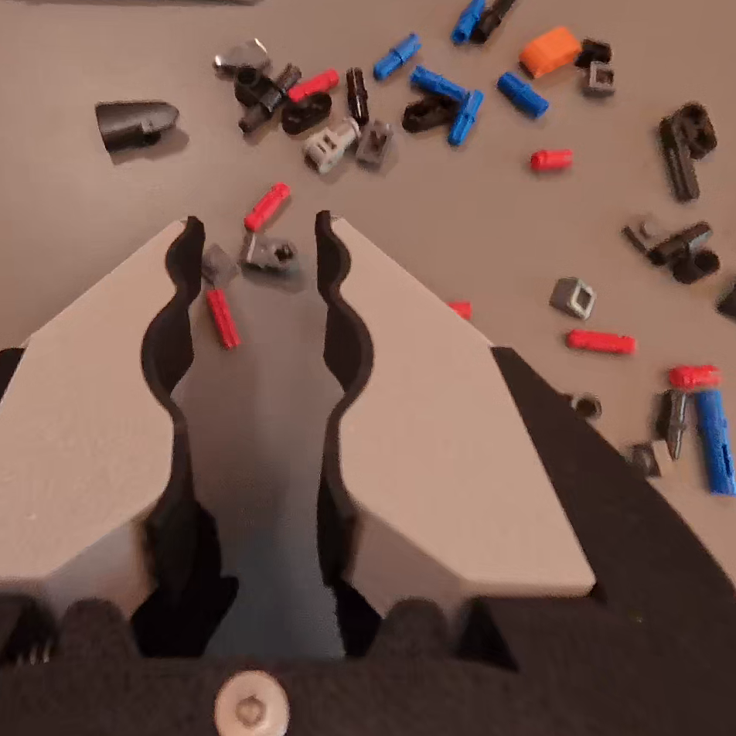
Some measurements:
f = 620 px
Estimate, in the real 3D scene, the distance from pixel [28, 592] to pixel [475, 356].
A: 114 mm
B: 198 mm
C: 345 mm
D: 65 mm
D

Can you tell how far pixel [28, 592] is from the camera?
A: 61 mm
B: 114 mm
A

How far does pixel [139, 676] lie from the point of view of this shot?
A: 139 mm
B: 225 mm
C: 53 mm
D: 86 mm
C

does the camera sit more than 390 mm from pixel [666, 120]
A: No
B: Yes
A

